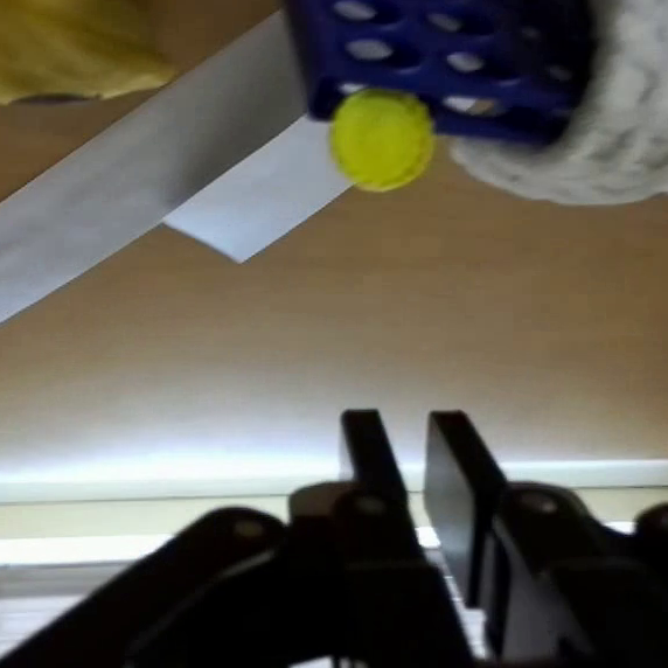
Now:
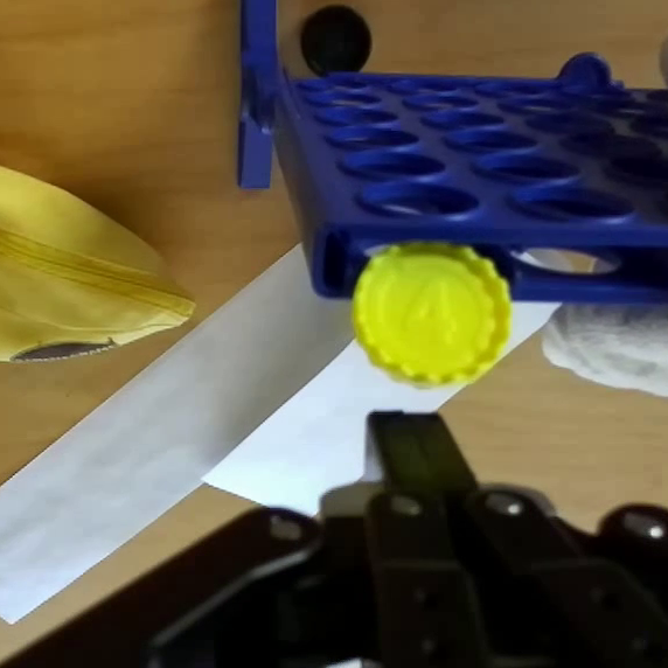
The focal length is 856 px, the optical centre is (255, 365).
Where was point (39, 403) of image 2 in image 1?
[25, 142]
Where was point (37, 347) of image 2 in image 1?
[35, 95]
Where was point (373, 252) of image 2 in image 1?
[348, 92]
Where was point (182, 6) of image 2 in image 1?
out of view
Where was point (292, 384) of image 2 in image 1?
[246, 145]
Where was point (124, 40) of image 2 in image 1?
out of view
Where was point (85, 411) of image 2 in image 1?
[65, 153]
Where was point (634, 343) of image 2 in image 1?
[507, 162]
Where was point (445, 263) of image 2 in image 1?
[394, 104]
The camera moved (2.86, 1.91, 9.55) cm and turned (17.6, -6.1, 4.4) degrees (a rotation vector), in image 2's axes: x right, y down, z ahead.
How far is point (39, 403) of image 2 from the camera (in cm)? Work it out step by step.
In image 1: (25, 142)
Lens distortion: small
Corrected for the turn = (25, 142) rotated by (-17.6, 6.1, -4.4) degrees = (120, 426)
Parallax in x = 120 - 39 = 81 px
Pixels from centre = 120 - 255 = -135 px
Depth = (focal length * move right - pixels from centre * move ahead) / parallax = (856 * 2.86 - (-135) * 9.55) / 81 = (2448.16 - (-1289.25)) / 81 = 3737.41 / 81 = 46.1 cm
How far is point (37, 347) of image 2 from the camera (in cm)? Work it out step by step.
In image 1: (35, 95)
Lens distortion: small
Corrected for the turn = (35, 95) rotated by (-17.6, 6.1, -4.4) degrees = (129, 382)
Parallax in x = 129 - 37 = 92 px
Pixels from centre = 129 - 255 = -126 px
Depth = (focal length * move right - pixels from centre * move ahead) / parallax = (856 * 2.86 - (-126) * 9.55) / 92 = (2448.16 - (-1203.3)) / 92 = 3651.46 / 92 = 39.7 cm
